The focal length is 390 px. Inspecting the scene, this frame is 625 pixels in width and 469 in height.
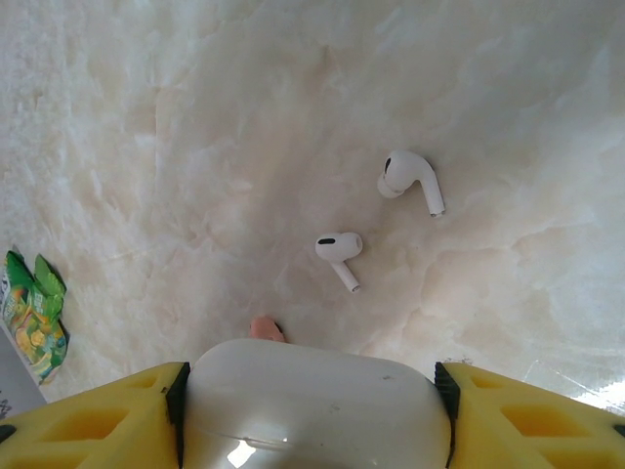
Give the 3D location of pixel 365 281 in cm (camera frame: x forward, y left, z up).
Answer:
(19.7, -2.7, -2.2)

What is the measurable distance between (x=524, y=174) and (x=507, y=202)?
12mm

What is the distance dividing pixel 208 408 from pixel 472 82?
0.141 m

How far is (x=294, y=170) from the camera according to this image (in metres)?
0.203

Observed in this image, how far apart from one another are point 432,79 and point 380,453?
0.136 meters

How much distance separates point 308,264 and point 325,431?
0.148m

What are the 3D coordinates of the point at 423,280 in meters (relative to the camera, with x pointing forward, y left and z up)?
(0.178, -0.051, -0.020)

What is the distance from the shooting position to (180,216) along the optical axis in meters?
0.272

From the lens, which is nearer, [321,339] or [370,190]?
[370,190]

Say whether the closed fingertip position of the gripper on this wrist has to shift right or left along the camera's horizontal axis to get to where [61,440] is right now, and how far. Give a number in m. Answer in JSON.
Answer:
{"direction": "left", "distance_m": 0.043}

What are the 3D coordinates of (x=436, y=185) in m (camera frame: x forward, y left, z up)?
(0.159, -0.051, 0.022)

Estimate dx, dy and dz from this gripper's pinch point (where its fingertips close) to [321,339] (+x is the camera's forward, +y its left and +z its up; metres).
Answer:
(0.133, -0.005, -0.024)

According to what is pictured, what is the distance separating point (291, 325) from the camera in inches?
9.37

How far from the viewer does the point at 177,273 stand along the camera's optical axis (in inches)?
11.61

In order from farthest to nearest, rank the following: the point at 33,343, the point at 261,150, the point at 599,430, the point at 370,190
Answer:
the point at 33,343
the point at 261,150
the point at 370,190
the point at 599,430

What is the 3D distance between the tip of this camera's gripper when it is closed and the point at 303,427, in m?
0.023

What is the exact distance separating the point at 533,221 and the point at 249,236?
0.154 meters

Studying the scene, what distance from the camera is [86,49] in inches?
11.04

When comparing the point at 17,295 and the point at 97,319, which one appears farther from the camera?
the point at 17,295

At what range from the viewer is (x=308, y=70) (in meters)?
0.182

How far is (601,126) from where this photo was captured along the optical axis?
0.126 m

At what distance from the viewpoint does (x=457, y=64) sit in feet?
0.475

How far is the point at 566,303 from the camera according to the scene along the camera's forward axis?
0.146 m

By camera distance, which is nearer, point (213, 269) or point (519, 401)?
point (519, 401)

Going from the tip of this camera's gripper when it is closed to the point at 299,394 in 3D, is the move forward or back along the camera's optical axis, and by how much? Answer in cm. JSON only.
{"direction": "back", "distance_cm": 2.0}

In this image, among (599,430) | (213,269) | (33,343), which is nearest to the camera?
(599,430)

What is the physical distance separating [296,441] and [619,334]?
13.4 cm
